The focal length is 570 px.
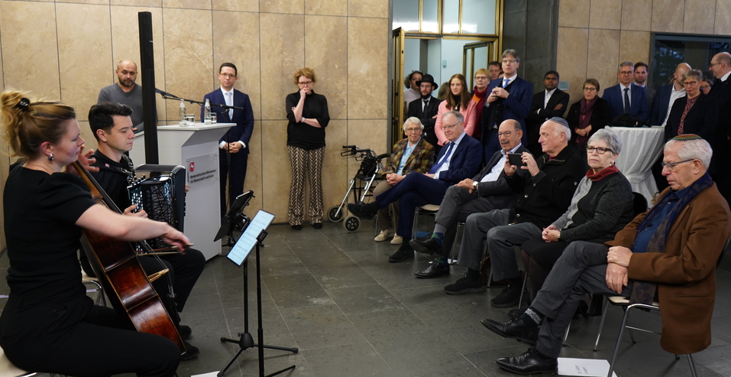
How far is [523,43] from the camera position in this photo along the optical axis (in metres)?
8.56

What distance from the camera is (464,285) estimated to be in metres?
4.42

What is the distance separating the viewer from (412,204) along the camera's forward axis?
5452mm

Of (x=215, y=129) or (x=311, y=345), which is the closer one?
(x=311, y=345)

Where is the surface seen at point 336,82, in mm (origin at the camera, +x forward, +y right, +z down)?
(7057, -359, -1303)

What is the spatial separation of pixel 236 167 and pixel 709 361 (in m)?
4.87

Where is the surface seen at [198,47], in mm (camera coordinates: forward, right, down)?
(6463, -1884, -1599)

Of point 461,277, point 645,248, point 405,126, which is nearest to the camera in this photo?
point 645,248

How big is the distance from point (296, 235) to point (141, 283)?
4.11 metres

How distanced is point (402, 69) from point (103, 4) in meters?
3.63

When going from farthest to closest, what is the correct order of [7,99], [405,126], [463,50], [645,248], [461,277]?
[463,50] → [405,126] → [461,277] → [645,248] → [7,99]

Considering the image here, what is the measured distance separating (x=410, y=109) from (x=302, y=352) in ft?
15.0

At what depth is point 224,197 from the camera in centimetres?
644

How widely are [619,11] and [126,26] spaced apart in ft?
21.6

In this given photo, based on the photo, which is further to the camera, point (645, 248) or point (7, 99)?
point (645, 248)

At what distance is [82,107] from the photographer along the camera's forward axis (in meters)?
6.17

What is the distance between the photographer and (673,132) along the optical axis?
6451 millimetres

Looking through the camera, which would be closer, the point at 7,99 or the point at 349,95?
the point at 7,99

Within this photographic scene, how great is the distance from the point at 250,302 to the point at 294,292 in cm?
39

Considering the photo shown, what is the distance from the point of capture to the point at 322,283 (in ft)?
15.2

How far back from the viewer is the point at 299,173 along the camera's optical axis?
677 cm

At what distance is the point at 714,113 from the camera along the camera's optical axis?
19.9ft

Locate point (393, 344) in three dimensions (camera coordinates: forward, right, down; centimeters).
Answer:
(346, 17, 95)
